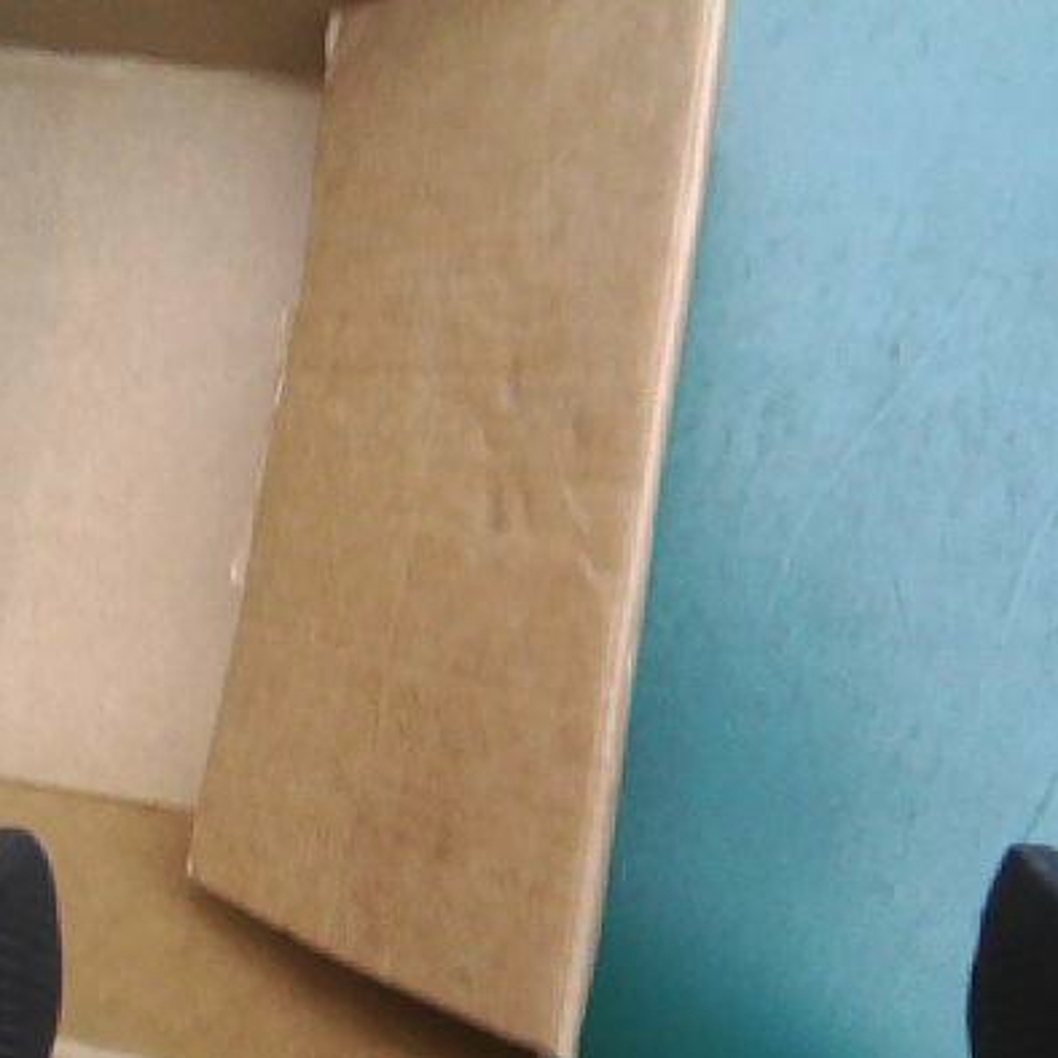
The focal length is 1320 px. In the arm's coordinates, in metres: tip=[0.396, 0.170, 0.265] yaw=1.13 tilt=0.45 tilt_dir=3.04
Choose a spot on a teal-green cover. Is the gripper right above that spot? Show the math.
Teal-green cover: at (1011, 570)
Spot straight below the gripper: (633, 777)
Offset right in the image: about 0.080 m
Offset up in the image: about 0.046 m
Image right, in the arm's axes = (cos(yaw), sin(yaw)) = (cos(1.13), sin(1.13)) = (0.427, 0.904)
Image up, in the arm's axes = (-sin(yaw), cos(yaw)) = (-0.904, 0.427)
Move = offset right * image right + offset up * image up = 0.080 * (0.427, 0.904) + 0.046 * (-0.904, 0.427) = (-0.007, 0.092) m
Goal = tip + move = (0.396, 0.170) + (-0.007, 0.092) = (0.389, 0.262) m
Distance to move = sqrt((-0.007)^2 + 0.092^2) = 0.092 m
Lined up (within 0.02 m)? 0.092 >= 0.02, so no
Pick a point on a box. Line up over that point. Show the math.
Box: at (14, 283)
Spot straight below the gripper: (633, 777)
Offset right in the image: about -0.148 m
Offset up in the image: about 0.113 m
Image right, in the arm's axes = (cos(yaw), sin(yaw)) = (cos(1.13), sin(1.13)) = (0.427, 0.904)
Image up, in the arm's axes = (-sin(yaw), cos(yaw)) = (-0.904, 0.427)
Move = offset right * image right + offset up * image up = -0.148 * (0.427, 0.904) + 0.113 * (-0.904, 0.427) = (-0.165, -0.086) m
Goal = tip + move = (0.396, 0.170) + (-0.165, -0.086) = (0.231, 0.084) m
Distance to move = sqrt((-0.165)^2 + (-0.086)^2) = 0.186 m
Already lined up (within 0.02 m)? 0.186 >= 0.02, so no
